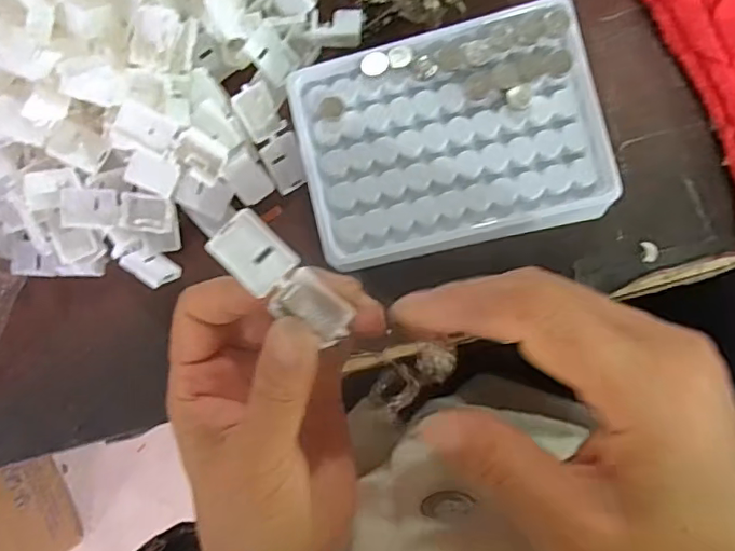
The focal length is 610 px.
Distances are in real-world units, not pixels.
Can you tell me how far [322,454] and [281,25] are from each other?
0.686 feet

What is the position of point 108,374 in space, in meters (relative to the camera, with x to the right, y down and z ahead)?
(-0.143, 0.055, 0.321)

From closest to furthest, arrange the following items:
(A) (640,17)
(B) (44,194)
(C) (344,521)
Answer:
1. (C) (344,521)
2. (B) (44,194)
3. (A) (640,17)

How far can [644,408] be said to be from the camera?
7.36 inches

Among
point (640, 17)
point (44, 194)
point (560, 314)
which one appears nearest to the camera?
point (560, 314)

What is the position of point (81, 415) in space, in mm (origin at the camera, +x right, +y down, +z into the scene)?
(-157, 77, 317)

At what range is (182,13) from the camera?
0.975ft

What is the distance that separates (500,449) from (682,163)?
186 mm

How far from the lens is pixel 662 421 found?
0.187 meters

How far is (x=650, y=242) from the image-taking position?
1.023 ft

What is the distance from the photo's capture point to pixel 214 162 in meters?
0.301

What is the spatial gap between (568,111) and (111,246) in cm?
23.0

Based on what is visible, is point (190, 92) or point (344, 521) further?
point (190, 92)

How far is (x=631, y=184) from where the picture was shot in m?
0.312

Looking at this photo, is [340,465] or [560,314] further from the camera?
[340,465]

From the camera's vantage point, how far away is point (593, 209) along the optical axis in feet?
0.974

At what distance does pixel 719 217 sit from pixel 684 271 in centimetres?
2.9

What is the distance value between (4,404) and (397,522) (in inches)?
8.75

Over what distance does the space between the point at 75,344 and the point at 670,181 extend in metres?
0.315

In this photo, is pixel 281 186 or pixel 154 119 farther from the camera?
pixel 281 186

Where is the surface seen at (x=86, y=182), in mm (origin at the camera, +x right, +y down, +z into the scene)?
(-142, -47, 292)

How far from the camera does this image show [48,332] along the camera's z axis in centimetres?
31.9

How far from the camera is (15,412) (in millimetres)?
318
